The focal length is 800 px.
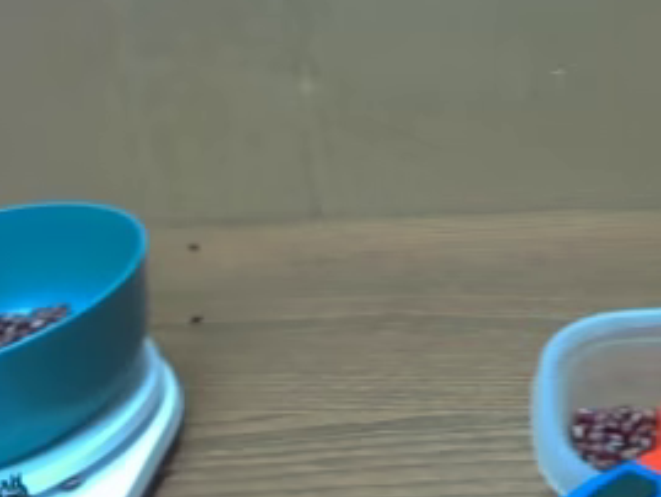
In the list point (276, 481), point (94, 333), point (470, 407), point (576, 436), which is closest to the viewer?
point (576, 436)

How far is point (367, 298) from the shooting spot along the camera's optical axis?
1.741 ft

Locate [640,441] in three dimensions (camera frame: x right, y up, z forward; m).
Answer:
(0.128, -0.080, 0.317)

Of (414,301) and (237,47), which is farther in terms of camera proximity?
(237,47)

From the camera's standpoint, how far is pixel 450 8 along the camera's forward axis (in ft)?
1.868

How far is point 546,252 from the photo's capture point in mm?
553

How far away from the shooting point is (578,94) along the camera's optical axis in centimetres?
57.5

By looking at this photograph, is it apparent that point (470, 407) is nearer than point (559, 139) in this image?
Yes

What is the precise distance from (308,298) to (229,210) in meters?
0.168

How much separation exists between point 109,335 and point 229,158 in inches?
12.56

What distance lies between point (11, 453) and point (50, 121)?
0.392 m

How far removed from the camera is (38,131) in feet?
2.259

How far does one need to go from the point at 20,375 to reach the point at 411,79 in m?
0.369

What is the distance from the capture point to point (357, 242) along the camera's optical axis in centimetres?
61.4

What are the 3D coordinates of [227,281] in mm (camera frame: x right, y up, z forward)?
(-71, -23, 584)

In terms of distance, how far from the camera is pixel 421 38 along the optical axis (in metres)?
0.583

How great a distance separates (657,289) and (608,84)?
167 millimetres

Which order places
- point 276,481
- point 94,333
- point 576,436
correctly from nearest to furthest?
point 576,436
point 94,333
point 276,481

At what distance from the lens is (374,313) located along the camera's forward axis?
51.2 cm

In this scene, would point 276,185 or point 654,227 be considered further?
point 276,185

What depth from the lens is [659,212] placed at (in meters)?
0.585

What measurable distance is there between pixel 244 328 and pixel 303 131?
0.187 metres

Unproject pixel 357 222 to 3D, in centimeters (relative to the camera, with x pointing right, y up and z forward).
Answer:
(2.4, 2.1, 64.9)
